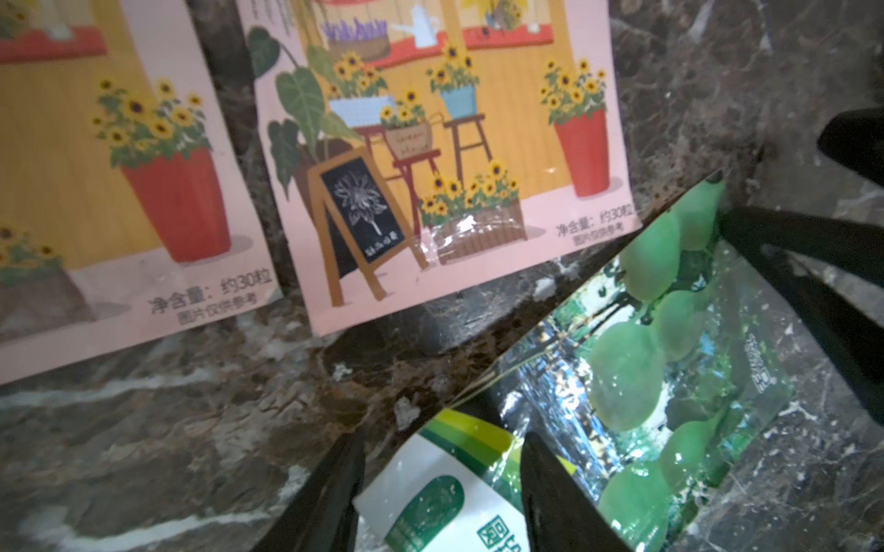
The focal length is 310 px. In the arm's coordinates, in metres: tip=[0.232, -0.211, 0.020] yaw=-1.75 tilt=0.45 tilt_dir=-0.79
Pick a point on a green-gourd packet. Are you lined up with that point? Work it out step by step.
Green-gourd packet: pixel (636, 364)
Spot straight below the gripper: (429, 429)
Gap right in the picture: about 0.078 m
Gap up in the picture: about 0.016 m
Picture right, in the arm's axes = (cos(yaw), sin(yaw)) = (cos(-1.75), sin(-1.75)) = (-0.178, -0.984)
Picture up, in the arm's axes = (-sin(yaw), cos(yaw)) = (0.984, -0.178)
Move = gap right * picture right + gap up * picture up = 0.078 * (-0.178, -0.984) + 0.016 * (0.984, -0.178) = (0.002, -0.080) m
Goal = tip + move = (0.232, -0.211) + (0.002, -0.080) = (0.234, -0.291) m
Length of the move = sqrt(0.002^2 + (-0.080)^2) = 0.080 m
Lined up (within 0.02 m)? 0.080 >= 0.02, so no
